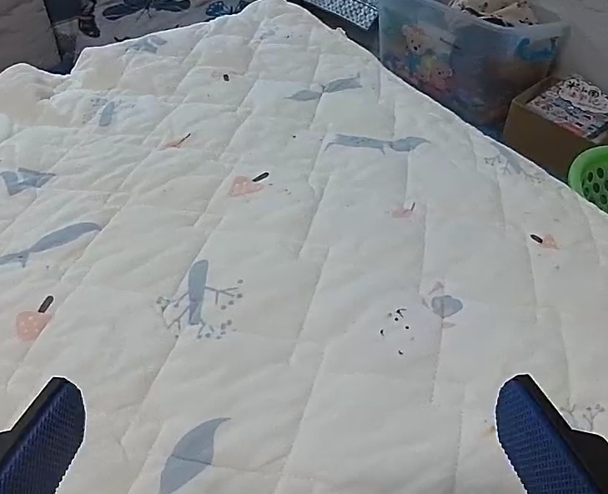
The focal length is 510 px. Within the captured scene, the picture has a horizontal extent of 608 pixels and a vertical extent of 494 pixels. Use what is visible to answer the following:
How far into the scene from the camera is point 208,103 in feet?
1.525

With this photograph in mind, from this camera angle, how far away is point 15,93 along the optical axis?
0.459m

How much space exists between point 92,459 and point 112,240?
0.501ft

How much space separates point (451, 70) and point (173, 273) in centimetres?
97.2

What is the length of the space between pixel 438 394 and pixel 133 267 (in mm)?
192

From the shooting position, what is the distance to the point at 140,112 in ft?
1.474

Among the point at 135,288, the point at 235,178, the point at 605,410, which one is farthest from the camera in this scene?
the point at 235,178

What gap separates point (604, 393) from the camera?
0.245 metres

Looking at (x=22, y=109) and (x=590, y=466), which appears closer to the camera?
(x=590, y=466)

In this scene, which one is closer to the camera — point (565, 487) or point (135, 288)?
point (565, 487)

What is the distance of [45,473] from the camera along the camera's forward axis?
0.278 ft

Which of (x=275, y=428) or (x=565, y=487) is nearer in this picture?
(x=565, y=487)

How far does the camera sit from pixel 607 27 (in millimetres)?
954

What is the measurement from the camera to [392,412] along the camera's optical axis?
0.785ft

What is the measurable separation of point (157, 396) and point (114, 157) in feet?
0.746

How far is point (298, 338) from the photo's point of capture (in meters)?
0.271

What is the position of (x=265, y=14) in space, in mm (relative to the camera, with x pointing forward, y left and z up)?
(625, 49, 304)

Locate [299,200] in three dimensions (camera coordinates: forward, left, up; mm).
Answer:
(357, 3, 32)

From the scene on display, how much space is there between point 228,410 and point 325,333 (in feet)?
0.224

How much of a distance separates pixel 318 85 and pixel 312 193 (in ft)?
0.600

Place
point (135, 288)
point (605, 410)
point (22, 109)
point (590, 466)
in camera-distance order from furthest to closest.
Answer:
point (22, 109) > point (135, 288) > point (605, 410) > point (590, 466)

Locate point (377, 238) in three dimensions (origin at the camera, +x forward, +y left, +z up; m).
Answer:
(0.333, -0.048, 0.006)

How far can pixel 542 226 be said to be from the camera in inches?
13.84
